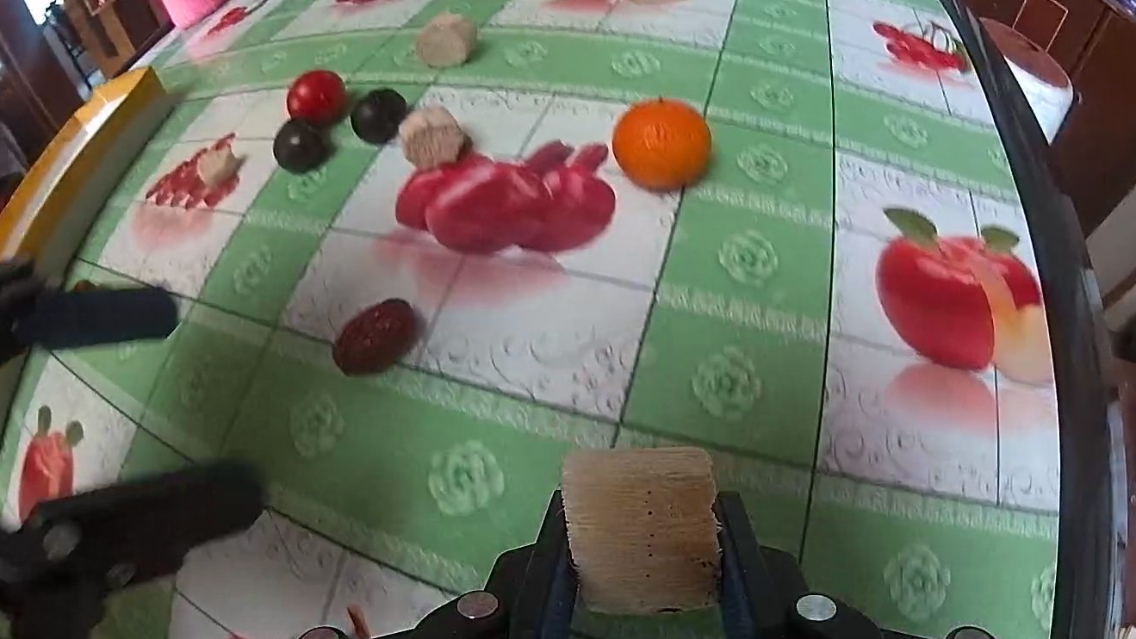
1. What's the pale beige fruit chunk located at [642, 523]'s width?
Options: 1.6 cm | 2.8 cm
2.8 cm
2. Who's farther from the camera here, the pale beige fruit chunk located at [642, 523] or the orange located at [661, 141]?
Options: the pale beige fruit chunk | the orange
the orange
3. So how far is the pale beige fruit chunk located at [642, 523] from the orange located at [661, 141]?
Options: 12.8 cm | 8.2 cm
12.8 cm
